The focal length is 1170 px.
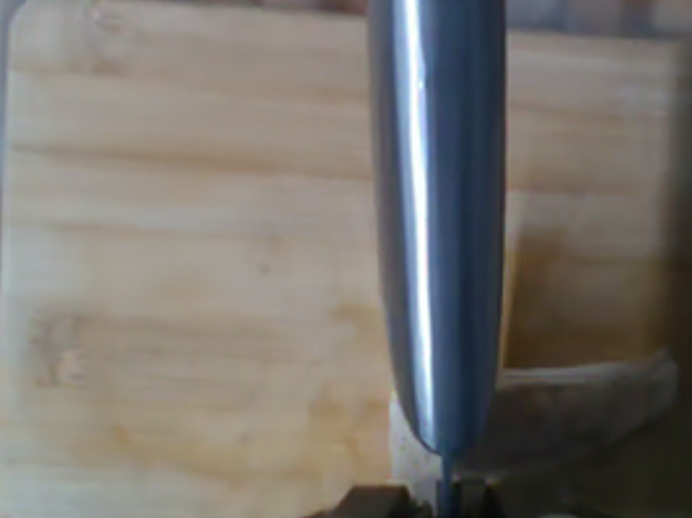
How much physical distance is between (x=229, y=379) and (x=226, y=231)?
0.123 feet

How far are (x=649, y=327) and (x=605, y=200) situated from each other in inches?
1.36

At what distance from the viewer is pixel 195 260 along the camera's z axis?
11.79 inches

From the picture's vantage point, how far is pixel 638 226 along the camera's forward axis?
11.42 inches

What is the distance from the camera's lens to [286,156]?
294mm

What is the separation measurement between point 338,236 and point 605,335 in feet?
0.24

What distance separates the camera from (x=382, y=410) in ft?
0.99

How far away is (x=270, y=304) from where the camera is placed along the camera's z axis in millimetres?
300

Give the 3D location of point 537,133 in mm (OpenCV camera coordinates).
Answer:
(48, -31, 288)

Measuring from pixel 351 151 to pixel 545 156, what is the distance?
49 mm

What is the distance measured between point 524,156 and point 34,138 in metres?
0.12

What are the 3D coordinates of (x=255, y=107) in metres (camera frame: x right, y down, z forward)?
(-0.022, -0.038, 0.292)

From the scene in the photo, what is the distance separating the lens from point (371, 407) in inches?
11.90

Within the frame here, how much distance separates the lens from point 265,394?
0.30m

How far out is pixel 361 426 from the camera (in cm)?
30.3

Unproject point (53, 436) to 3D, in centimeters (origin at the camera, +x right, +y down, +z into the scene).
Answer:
(-7.3, 4.4, 30.9)

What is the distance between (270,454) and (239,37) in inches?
4.16

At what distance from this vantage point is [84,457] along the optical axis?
31.0 cm
